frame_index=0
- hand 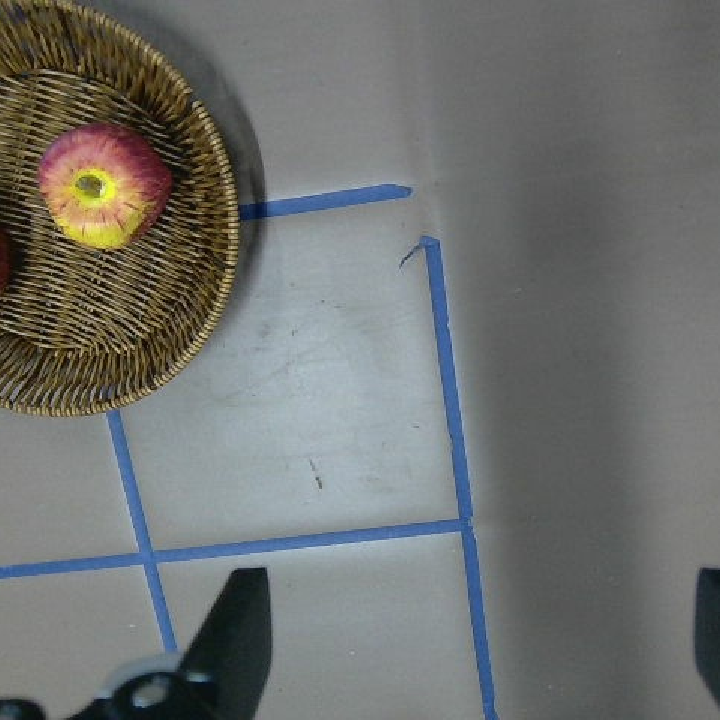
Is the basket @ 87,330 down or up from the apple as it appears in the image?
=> down
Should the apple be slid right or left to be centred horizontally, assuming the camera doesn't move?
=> right
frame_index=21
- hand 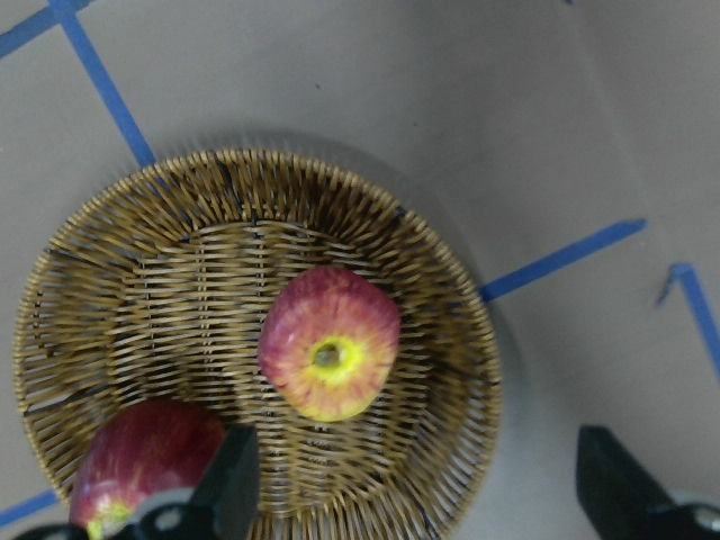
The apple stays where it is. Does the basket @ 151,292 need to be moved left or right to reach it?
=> right
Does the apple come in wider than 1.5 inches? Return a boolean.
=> true
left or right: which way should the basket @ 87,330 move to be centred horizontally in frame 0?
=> right
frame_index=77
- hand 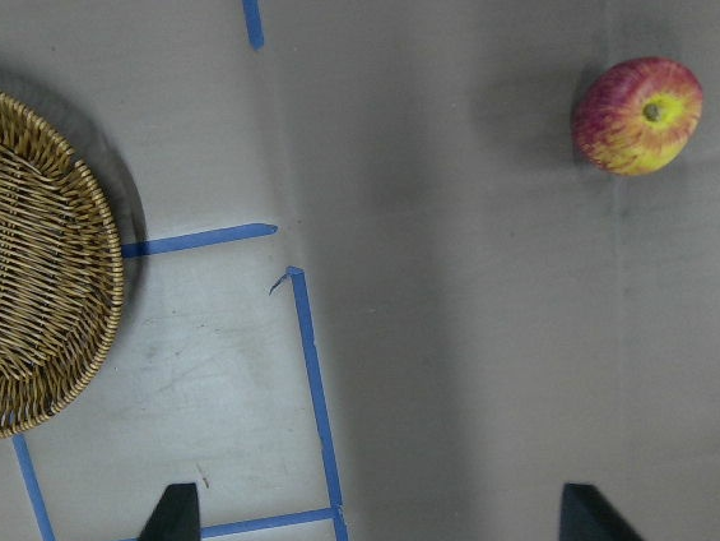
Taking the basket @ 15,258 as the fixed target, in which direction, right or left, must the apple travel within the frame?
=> left
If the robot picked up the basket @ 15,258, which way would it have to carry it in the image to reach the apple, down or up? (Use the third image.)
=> up
